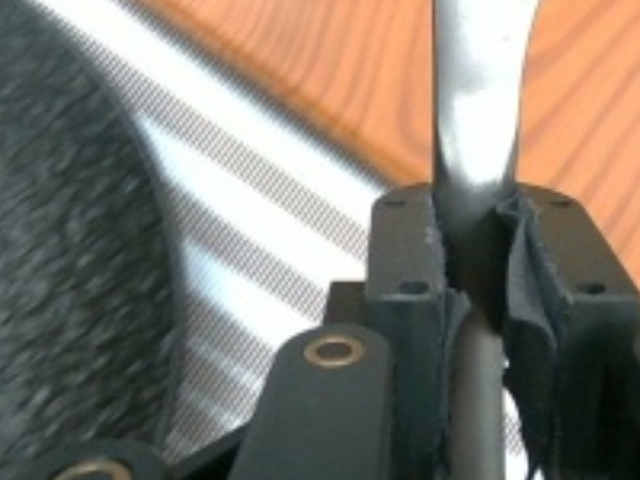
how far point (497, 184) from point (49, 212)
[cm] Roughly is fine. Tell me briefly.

About 14 cm apart.

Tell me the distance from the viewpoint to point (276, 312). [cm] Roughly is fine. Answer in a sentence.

The camera is 21 cm from point (276, 312).

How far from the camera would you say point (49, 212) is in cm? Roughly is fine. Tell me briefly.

Roughly 20 cm from the viewpoint.

